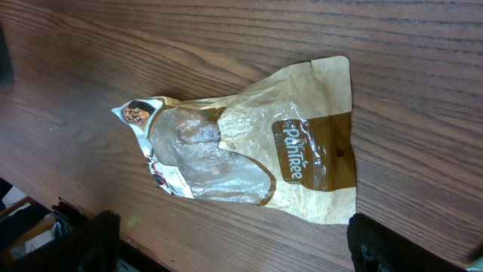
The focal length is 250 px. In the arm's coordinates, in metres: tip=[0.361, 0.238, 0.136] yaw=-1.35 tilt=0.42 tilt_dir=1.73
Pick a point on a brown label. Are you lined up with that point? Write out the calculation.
Brown label: at (312, 140)
Going straight down, the gripper lands at: (301, 124)
Gap right in the picture ≈ 0.009 m
Gap up in the picture ≈ -0.013 m
Picture right, in the arm's axes = (cos(yaw), sin(yaw)) = (cos(-1.35), sin(-1.35)) = (0.219, -0.976)
Picture up, in the arm's axes = (-sin(yaw), cos(yaw)) = (0.976, 0.219)
Move = gap right × picture right + gap up × picture up = 0.009 × (0.219, -0.976) + (-0.013) × (0.976, 0.219) = (-0.011, -0.012) m
New position = tip + move = (0.361, 0.238) + (-0.011, -0.012) = (0.350, 0.226) m
Distance to move = √((-0.011)² + (-0.012)²) = 0.016 m
Lined up (within 0.02 m)? 0.016 < 0.02, so yes
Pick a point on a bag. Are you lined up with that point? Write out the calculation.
Bag: at (250, 147)
Going straight down, the gripper lands at: (301, 124)
Gap right in the picture ≈ -0.040 m
Gap up in the picture ≈ -0.026 m
Picture right, in the arm's axes = (cos(yaw), sin(yaw)) = (cos(-1.35), sin(-1.35)) = (0.219, -0.976)
Picture up, in the arm's axes = (-sin(yaw), cos(yaw)) = (0.976, 0.219)
Move = gap right × picture right + gap up × picture up = -0.040 × (0.219, -0.976) + (-0.026) × (0.976, 0.219) = (-0.034, 0.033) m
New position = tip + move = (0.361, 0.238) + (-0.034, 0.033) = (0.327, 0.271) m
Distance to move = √((-0.034)² + 0.033²) = 0.047 m
Lined up (within 0.02 m)? 0.047 ≥ 0.02, so no
